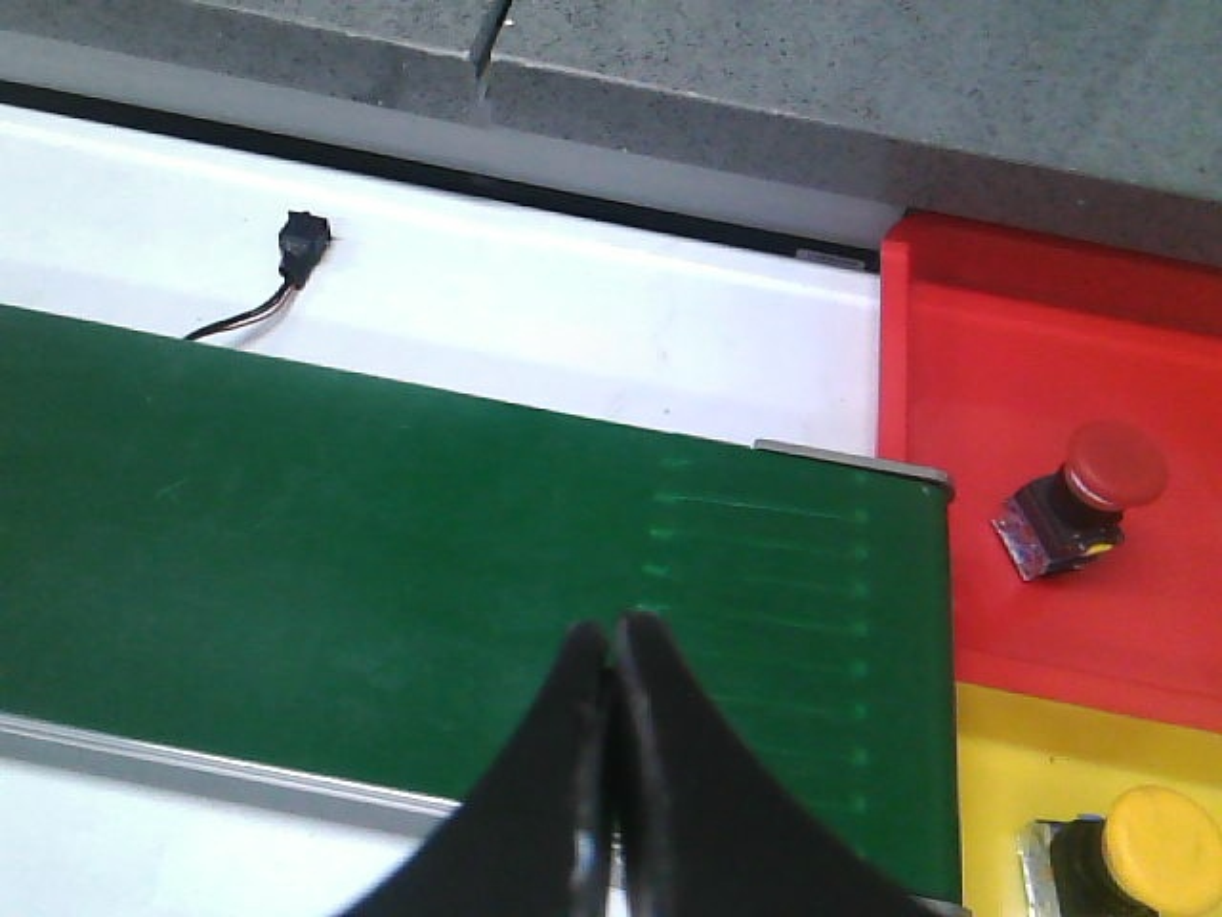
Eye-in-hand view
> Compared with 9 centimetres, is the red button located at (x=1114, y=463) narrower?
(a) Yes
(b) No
(a) Yes
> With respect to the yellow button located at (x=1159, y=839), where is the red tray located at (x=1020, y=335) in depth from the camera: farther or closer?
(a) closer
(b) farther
(b) farther
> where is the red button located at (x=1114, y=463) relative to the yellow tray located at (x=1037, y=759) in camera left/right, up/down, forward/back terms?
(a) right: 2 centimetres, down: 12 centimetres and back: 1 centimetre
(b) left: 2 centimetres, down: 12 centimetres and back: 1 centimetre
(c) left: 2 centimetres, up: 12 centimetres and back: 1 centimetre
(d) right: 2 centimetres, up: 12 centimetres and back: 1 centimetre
(d) right: 2 centimetres, up: 12 centimetres and back: 1 centimetre
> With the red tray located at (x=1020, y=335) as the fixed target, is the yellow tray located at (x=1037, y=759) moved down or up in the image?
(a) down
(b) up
(b) up
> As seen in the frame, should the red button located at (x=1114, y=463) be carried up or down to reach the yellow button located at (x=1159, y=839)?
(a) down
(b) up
(a) down
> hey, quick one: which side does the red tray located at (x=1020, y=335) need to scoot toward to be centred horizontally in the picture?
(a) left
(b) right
(a) left
